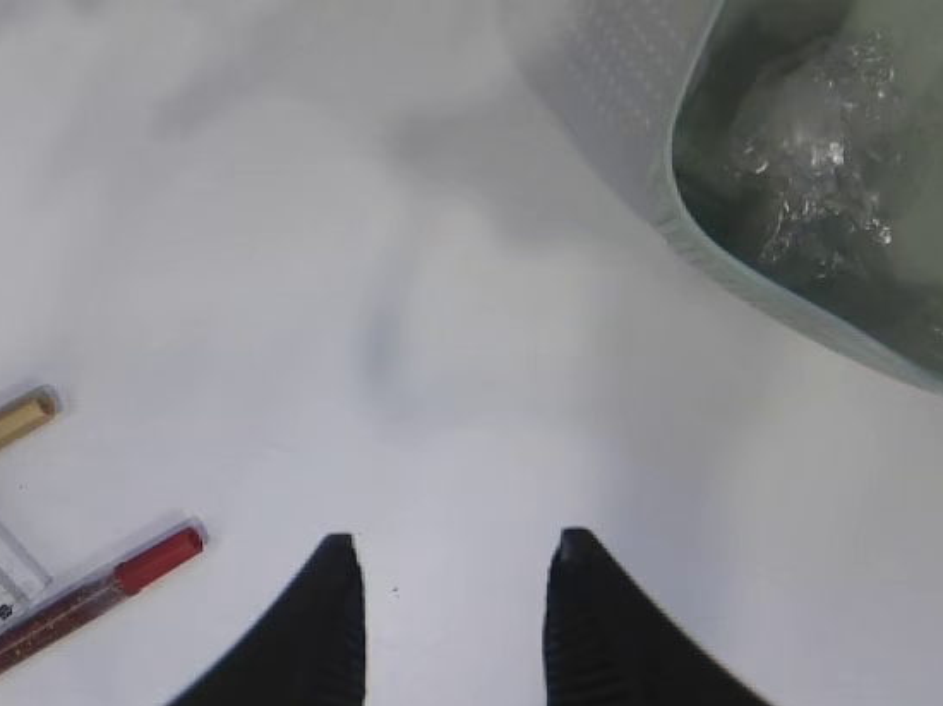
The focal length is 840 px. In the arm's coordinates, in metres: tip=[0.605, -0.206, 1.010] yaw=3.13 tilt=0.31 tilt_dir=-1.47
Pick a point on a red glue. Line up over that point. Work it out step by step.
Red glue: pixel (62, 600)
Going straight down, the gripper lands at: (459, 378)
Gap right in the image ≈ -0.158 m
Gap up in the image ≈ -0.088 m
Image right, in the arm's axes = (cos(yaw), sin(yaw)) = (cos(3.13), sin(3.13)) = (-1.000, 0.012)
Image up, in the arm's axes = (-sin(yaw), cos(yaw)) = (-0.012, -1.000)
Move = gap right · image right + gap up · image up = -0.158 · (-1.000, 0.012) + (-0.088) · (-0.012, -1.000) = (0.159, 0.086) m
New position = tip + move = (0.605, -0.206) + (0.159, 0.086) = (0.764, -0.120) m
Distance to move = √(0.159² + 0.086²) = 0.181 m
Already lined up (within 0.02 m)? 0.181 ≥ 0.02, so no
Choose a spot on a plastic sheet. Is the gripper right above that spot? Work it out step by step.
Plastic sheet: pixel (806, 136)
Going straight down, the gripper lands at: (459, 378)
Gap right in the image ≈ 0.120 m
Gap up in the image ≈ 0.087 m
Image right, in the arm's axes = (cos(yaw), sin(yaw)) = (cos(3.13), sin(3.13)) = (-1.000, 0.012)
Image up, in the arm's axes = (-sin(yaw), cos(yaw)) = (-0.012, -1.000)
Move = gap right · image right + gap up · image up = 0.120 · (-1.000, 0.012) + 0.087 · (-0.012, -1.000) = (-0.121, -0.086) m
New position = tip + move = (0.605, -0.206) + (-0.121, -0.086) = (0.484, -0.292) m
Distance to move = √((-0.121)² + (-0.086)²) = 0.148 m
Lined up (within 0.02 m)? 0.148 ≥ 0.02, so no
